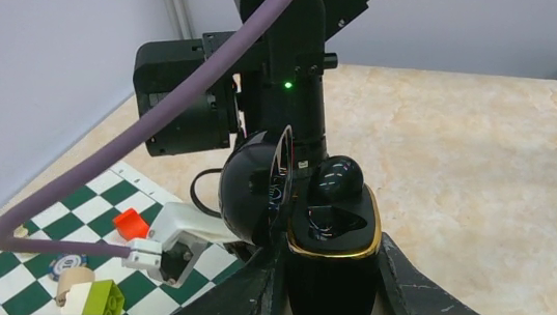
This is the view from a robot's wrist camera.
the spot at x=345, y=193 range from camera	11 cm
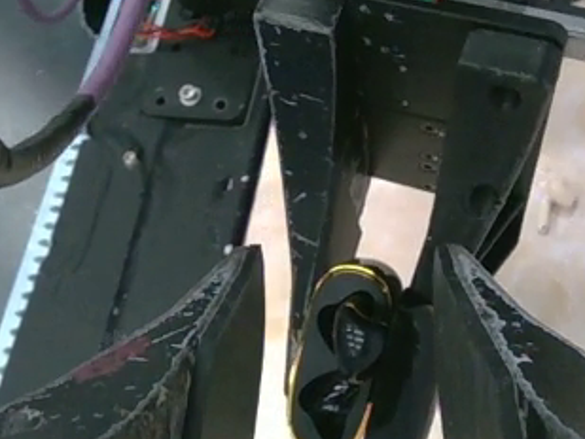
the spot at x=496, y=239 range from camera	26 cm
